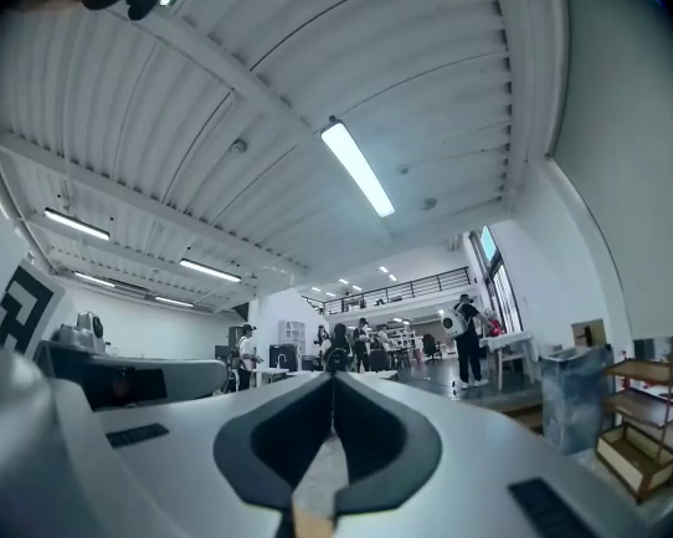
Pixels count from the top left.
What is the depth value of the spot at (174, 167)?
1.44 m.
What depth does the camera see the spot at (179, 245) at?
2.65 m.
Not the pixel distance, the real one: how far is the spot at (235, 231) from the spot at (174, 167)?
1.25 m.
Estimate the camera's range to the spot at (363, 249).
3.33 m.
